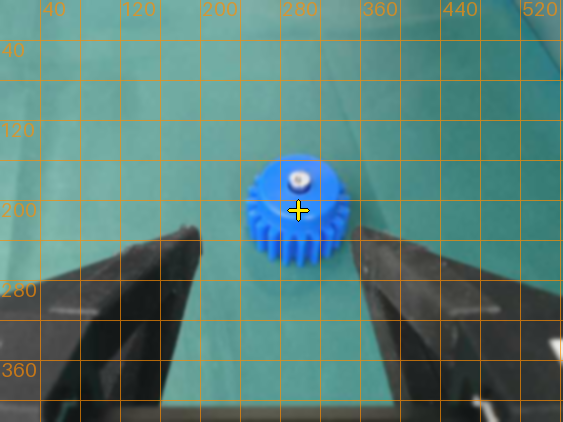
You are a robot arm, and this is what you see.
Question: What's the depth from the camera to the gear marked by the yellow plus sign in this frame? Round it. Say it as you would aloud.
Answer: Thirty-three centimetres.

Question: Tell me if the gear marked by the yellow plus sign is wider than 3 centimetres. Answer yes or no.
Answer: Yes.

